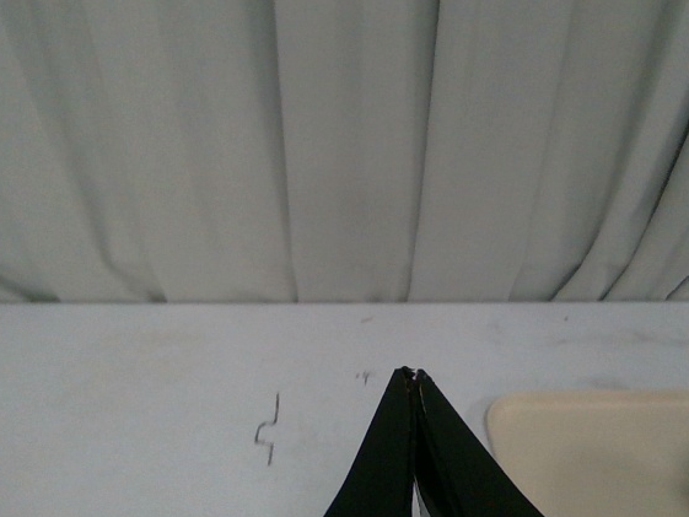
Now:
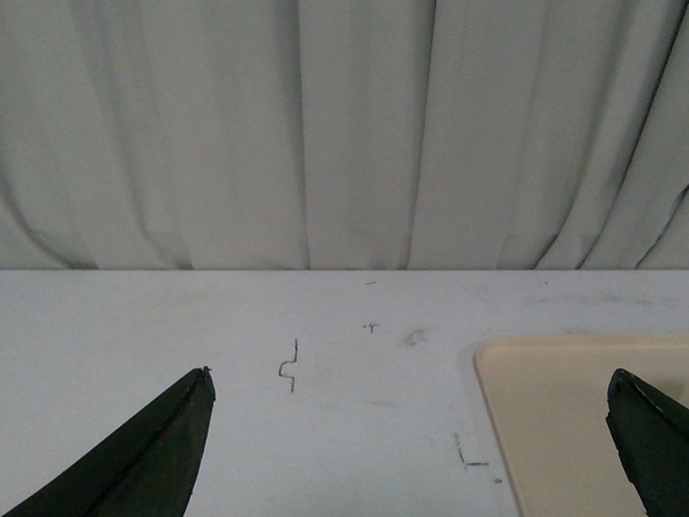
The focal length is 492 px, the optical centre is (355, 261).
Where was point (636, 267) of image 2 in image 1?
[669, 297]
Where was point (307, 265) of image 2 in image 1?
[295, 298]
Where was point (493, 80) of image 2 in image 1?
[508, 91]
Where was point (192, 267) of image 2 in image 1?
[165, 299]
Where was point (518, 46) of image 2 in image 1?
[539, 50]
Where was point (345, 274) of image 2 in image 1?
[337, 308]
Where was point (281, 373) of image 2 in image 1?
[258, 440]
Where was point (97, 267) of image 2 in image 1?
[59, 299]
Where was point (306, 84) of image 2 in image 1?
[285, 96]
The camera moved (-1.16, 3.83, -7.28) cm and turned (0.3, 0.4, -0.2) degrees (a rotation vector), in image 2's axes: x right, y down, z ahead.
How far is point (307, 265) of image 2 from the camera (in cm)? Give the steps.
In image 1: (295, 298)
Lens distortion: small
Without the rotation = (295, 298) rotated by (-0.3, -0.4, 0.2) degrees = (291, 300)
Disparity in y = 300 − 265 = 35 px
Pixels from centre = 300 − 261 = 39 px
Depth = (focal length × move down − pixels from centre × move ahead) ÷ disparity = (492 × 3.83 − 39 × (-7.28)) ÷ 35 = (1884.36 − (-283.92)) ÷ 35 = 2168.28 ÷ 35 = 62.0 cm
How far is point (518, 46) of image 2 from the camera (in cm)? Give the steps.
In image 1: (539, 50)
Lens distortion: small
Without the rotation = (539, 50) rotated by (-0.3, -0.4, 0.2) degrees = (535, 54)
Disparity in x = 535 − 518 = 17 px
Pixels from centre = 535 − 355 = 180 px
Depth = (focal length × move right − pixels from centre × move ahead) ÷ disparity = (492 × (-1.16) − 180 × (-7.28)) ÷ 17 = (-570.72 − (-1310.4)) ÷ 17 = 739.68 ÷ 17 = 43.5 cm
